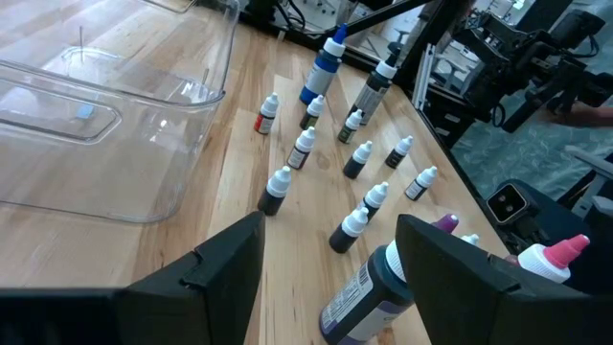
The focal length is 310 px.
Is the small bottle @ (350, 229) left or right of the gripper, and by how much in millimeters? Number only. Use signs: + is right.
23
Give the along-axis distance from the fingertip plane to the small bottle @ (350, 229). I need it in millimeters. Number only.
128
